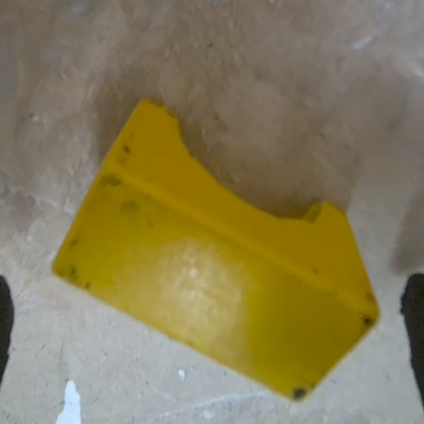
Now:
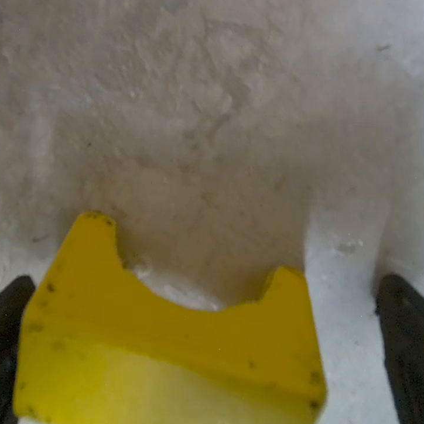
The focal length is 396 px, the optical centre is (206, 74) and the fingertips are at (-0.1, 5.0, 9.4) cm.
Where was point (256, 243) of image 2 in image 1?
[350, 180]
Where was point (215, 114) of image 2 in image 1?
[351, 37]
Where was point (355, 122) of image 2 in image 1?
out of view
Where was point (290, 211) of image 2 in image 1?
[398, 153]
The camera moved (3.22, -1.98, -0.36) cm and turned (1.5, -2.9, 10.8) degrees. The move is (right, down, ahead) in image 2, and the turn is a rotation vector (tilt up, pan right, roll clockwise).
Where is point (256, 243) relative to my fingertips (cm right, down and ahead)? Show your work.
Same point in image 1: (350, 180)
Lens distortion: small
With the camera's turn undone = (350, 180) rotated by (-1.5, 2.9, -10.8) degrees = (393, 162)
Parallax in x = 393 − 256 = 137 px
Pixels from centre = 393 − 206 = 187 px
Depth = (focal length × move right − pixels from centre × move ahead) ÷ parallax = (396 × 3.22 − 187 × (-0.36)) ÷ 137 = (1275.12 − (-67.32)) ÷ 137 = 1342.44 ÷ 137 = 9.8 cm
Right of the camera ≈ 1.2 cm
Down from the camera ≈ 3.9 cm
From the fingertips = (right, down, depth) − fingertips = (1.2, 3.9, 9.8) − (-0.1, 5.0, 9.4) = (1.3, -1.1, 0.4) cm
Between the fingers? maybe
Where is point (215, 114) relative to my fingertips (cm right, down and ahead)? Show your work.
Same point in image 1: (351, 37)
Lens distortion: small
With the camera's turn undone = (351, 37) rotated by (-1.5, 2.9, -10.8) degrees = (365, 18)
Parallax in x = 365 − 215 = 150 px
Pixels from centre = 365 − 206 = 159 px
Depth = (focal length × move right − pixels from centre × move ahead) ÷ parallax = (396 × 3.22 − 159 × (-0.36)) ÷ 150 = (1275.12 − (-57.24)) ÷ 150 = 1332.36 ÷ 150 = 8.9 cm
Right of the camera = (x − centre x) × depth ÷ focal length = (215 − 206) × 8.9 ÷ 396 = 0.2 cm
Down from the camera = (y − centre y) × depth ÷ focal length = (114 − 74) × 8.9 ÷ 396 = 0.9 cm
From the fingertips = (right, down, depth) − fingertips = (0.2, 0.9, 8.9) − (-0.1, 5.0, 9.4) = (0.3, -4.1, -0.5) cm
Between the fingers? no
